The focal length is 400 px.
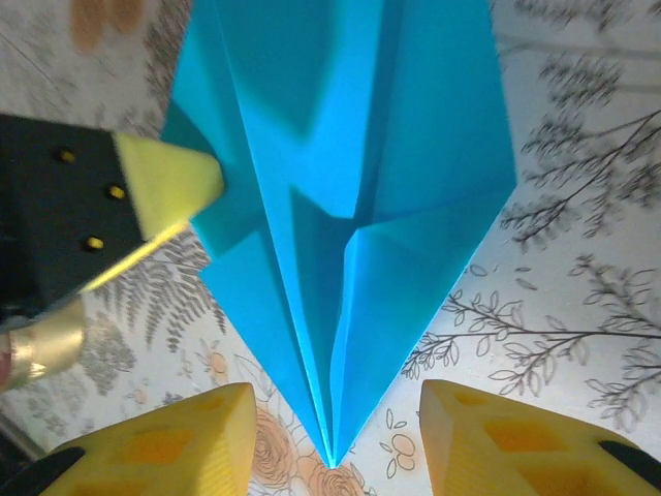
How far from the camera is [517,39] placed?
0.367ft

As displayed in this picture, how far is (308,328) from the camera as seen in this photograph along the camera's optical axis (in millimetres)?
137

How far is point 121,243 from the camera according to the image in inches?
4.86

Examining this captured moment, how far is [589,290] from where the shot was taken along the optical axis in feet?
0.36

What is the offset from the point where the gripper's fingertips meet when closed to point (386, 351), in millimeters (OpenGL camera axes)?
(16, 1, -40)

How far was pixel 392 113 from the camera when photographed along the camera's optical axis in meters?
0.12

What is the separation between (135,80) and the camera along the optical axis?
21.0cm

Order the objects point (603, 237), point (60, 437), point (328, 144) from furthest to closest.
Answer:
point (60, 437)
point (328, 144)
point (603, 237)

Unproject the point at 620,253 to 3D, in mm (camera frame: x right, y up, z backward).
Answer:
(75, -2, -104)

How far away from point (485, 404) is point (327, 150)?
86 mm

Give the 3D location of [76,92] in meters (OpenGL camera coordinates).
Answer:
(-0.157, 0.095, -0.243)

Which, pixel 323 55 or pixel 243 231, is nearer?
pixel 323 55

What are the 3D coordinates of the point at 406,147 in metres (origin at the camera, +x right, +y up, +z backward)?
(0.022, 0.031, -0.124)

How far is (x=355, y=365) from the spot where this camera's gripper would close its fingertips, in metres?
0.05

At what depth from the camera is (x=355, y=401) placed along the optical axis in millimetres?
142

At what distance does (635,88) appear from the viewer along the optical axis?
99 mm

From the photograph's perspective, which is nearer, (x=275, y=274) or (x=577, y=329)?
(x=577, y=329)

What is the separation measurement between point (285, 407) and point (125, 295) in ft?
0.41

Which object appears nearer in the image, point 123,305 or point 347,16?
point 347,16

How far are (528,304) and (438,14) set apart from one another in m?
0.09

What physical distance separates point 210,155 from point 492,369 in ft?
0.41

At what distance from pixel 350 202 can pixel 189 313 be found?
0.12m

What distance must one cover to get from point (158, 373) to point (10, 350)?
95 millimetres

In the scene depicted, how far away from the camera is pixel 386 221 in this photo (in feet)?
0.42

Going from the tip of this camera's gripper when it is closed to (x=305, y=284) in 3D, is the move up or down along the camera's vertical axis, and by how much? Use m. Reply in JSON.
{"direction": "up", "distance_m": 0.023}

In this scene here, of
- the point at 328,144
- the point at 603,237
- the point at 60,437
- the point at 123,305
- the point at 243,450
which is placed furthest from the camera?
the point at 60,437

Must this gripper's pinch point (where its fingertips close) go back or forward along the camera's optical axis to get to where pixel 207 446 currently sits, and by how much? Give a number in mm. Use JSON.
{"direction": "back", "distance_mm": 30}
